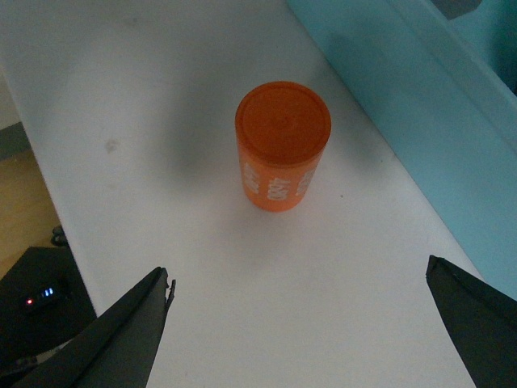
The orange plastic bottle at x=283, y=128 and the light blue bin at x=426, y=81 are three inches apart.
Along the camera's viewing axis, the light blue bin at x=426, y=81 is six inches out.
